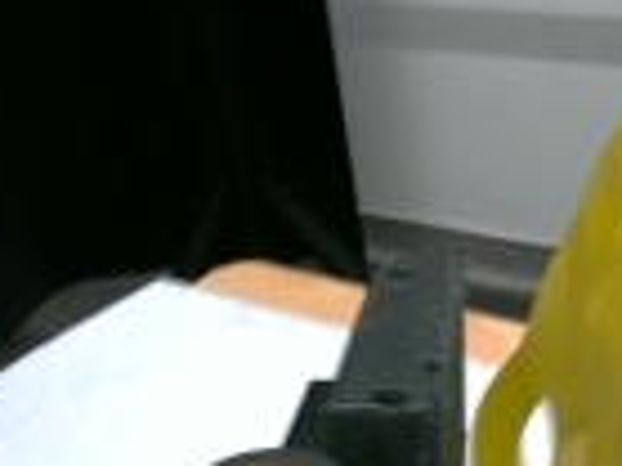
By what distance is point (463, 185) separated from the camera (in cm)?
166.0

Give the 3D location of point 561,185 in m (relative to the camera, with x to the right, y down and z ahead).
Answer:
(0.407, -0.077, 1.541)

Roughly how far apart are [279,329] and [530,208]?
3.753 feet

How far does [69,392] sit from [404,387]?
18.02 inches

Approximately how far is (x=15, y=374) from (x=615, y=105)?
3.620ft

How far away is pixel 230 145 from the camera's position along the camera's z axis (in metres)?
1.50

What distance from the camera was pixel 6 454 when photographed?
476 mm

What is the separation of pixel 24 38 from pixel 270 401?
1117mm

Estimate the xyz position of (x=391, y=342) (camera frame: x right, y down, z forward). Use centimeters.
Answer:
(0.7, 1.0, 8.7)

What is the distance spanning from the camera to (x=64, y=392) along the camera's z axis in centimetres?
51.5

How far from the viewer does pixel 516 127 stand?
154.0cm

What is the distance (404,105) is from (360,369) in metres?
1.60

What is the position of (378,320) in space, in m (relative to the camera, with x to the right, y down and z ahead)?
(0.007, 0.008, 0.092)

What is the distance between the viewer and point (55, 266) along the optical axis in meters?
1.64

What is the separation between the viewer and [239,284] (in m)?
0.60

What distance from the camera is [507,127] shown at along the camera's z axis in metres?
1.55

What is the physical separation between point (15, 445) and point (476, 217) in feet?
4.16

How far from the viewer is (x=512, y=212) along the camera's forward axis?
5.320 feet
